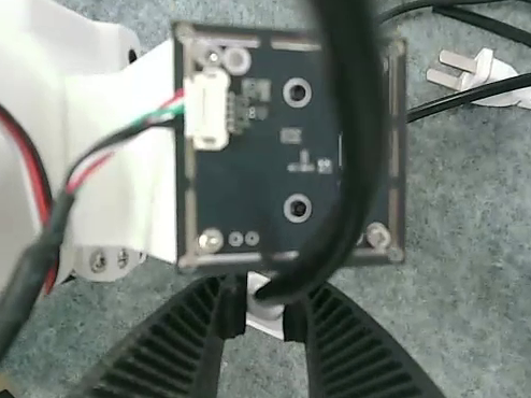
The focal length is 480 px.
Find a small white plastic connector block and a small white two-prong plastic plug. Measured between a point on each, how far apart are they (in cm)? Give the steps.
Small white plastic connector block: pixel (206, 89), depth ≈ 8.1 cm
Small white two-prong plastic plug: pixel (484, 70), depth ≈ 19.2 cm
Offset in the image plane ≈ 9.4 cm
Depth offset = 19.2 - 8.1 = 11.1 cm
Straight-line distance = √(offset in the image plane² + depth offset²) = √(9.4² + 11.1²) = 14.5 cm
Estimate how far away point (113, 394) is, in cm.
8.2
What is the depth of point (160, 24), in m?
0.22
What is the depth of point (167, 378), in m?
0.09
